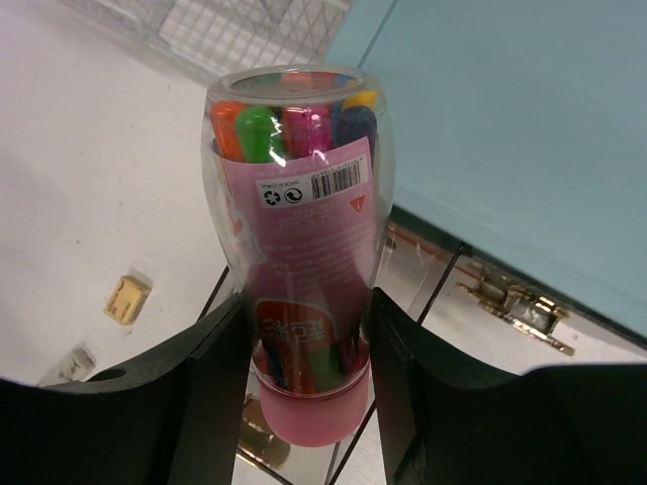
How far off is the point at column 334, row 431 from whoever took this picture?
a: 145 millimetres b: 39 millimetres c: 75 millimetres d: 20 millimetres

a

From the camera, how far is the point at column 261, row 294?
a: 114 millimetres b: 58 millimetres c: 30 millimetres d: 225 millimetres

a

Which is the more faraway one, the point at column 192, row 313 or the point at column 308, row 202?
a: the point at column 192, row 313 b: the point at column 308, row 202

a

